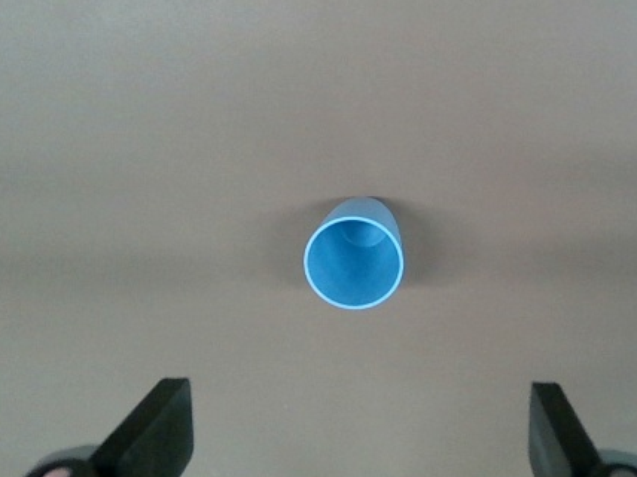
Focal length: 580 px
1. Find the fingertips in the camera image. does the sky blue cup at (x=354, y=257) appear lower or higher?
The sky blue cup at (x=354, y=257) is higher in the camera image.
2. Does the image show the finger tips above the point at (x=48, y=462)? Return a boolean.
True.
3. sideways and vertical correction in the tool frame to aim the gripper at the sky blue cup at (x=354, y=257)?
Shift 3.1 centimetres to the left and 4.8 centimetres down.
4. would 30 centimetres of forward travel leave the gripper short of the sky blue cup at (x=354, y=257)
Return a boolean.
True
